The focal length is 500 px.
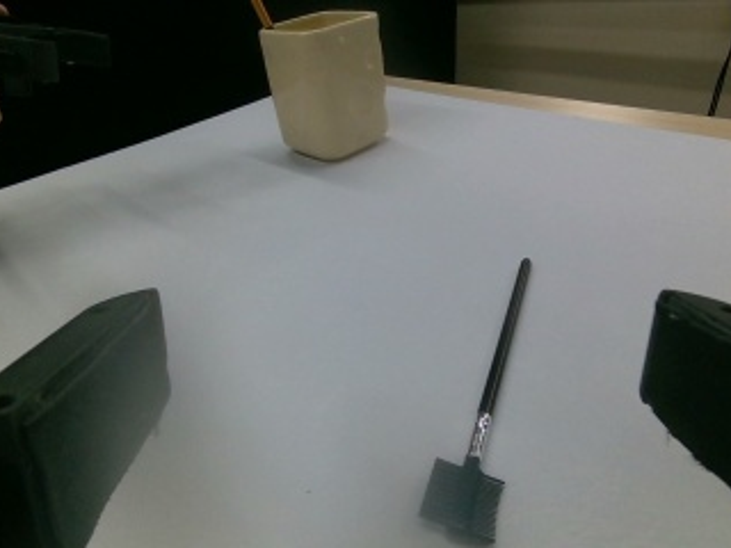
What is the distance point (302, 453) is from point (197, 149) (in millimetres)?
419

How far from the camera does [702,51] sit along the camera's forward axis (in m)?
1.228

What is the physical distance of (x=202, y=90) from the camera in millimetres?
943

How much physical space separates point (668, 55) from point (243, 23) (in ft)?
3.512

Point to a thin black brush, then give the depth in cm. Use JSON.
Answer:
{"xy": [492, 389], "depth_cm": 21.0}

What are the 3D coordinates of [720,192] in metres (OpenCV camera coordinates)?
(0.225, -0.051, 0.315)

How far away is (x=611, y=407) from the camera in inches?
7.78

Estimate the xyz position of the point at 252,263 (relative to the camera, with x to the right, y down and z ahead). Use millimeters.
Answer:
(-74, -7, 323)

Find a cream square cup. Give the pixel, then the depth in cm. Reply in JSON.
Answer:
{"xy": [325, 85], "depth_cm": 40.0}

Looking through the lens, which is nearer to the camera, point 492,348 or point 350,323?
point 492,348

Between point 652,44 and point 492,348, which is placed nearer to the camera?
point 492,348

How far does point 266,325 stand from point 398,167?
20.4 centimetres

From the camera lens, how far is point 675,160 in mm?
360

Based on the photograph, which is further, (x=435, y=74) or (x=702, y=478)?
(x=435, y=74)

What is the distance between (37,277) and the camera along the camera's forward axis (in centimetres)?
34.7

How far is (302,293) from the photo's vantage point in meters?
0.289

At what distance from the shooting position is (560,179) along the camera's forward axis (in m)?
0.361

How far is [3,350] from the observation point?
0.282 metres

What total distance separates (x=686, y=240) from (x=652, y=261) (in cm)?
3.0
